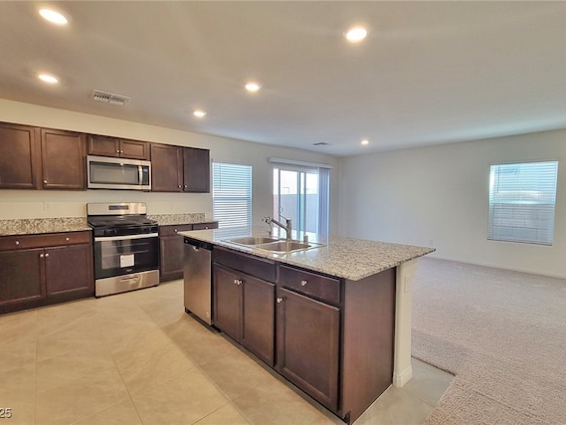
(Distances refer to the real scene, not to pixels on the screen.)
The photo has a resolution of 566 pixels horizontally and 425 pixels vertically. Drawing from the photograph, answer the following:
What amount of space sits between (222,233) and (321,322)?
167cm

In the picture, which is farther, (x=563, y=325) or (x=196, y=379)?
(x=563, y=325)

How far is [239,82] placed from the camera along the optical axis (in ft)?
8.86

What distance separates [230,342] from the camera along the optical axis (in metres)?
2.54

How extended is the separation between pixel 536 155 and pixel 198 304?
583 cm

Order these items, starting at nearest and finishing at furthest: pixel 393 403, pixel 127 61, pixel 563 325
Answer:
1. pixel 393 403
2. pixel 127 61
3. pixel 563 325

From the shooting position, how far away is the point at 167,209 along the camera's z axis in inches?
182

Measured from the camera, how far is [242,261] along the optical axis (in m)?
2.32

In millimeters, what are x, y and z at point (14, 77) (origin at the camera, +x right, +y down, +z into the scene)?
(-2542, -1279, 2576)

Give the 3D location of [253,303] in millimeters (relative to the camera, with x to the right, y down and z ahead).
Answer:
(-241, 717, 2225)

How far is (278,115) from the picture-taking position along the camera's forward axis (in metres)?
3.83

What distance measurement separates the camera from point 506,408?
1831 millimetres

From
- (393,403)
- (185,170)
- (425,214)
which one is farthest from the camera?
(425,214)

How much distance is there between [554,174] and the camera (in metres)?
4.78

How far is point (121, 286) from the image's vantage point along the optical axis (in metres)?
3.73

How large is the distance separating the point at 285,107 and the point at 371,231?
4.72 m

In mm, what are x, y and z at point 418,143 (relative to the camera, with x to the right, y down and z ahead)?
(2757, -1405, 5871)

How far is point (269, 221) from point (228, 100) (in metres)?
1.49

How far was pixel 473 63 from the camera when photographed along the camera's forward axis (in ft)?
7.78

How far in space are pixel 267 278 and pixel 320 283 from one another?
0.52 m

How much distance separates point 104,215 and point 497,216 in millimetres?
6666

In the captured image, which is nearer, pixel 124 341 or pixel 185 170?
pixel 124 341

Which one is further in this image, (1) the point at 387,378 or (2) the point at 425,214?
(2) the point at 425,214
